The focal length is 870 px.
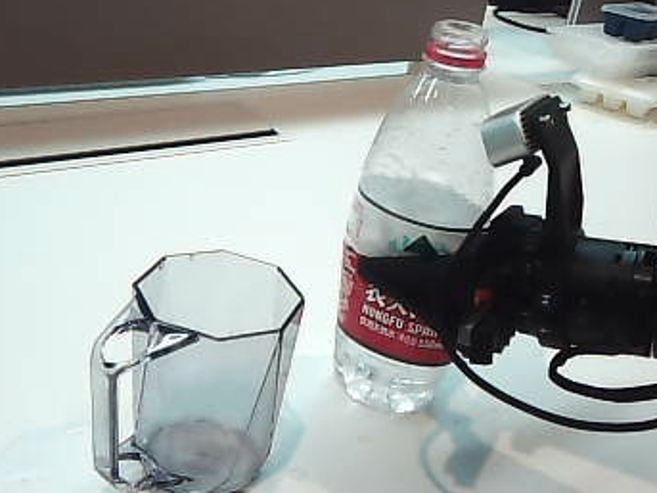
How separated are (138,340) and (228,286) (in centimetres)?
6.7

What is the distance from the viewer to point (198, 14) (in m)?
0.934

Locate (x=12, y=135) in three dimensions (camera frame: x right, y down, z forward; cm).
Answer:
(-29.7, -10.4, 80.9)

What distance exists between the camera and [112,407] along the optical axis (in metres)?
0.394

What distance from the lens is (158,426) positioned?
418 mm

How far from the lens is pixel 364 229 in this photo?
0.481 m

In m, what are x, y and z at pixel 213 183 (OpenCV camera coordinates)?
(-0.103, -0.057, 0.777)

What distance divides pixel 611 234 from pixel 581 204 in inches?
15.17

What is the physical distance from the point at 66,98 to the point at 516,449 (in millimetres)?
618

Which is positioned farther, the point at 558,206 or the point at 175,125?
the point at 175,125

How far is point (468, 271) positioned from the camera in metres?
0.448

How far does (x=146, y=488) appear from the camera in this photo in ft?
1.426

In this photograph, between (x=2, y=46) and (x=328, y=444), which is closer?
(x=328, y=444)

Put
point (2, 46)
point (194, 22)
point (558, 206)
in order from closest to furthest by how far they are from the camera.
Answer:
point (558, 206) → point (2, 46) → point (194, 22)

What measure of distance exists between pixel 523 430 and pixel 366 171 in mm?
187

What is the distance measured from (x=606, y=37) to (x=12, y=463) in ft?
3.234

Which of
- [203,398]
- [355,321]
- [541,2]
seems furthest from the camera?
[541,2]

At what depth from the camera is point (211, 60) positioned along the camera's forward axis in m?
0.978

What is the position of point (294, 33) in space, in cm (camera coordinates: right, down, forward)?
(-4.1, -25.3, 102.4)

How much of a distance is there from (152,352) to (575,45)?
0.954 metres

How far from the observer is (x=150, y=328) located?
393 millimetres

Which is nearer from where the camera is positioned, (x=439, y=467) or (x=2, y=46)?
(x=439, y=467)

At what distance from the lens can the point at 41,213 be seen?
0.683 metres
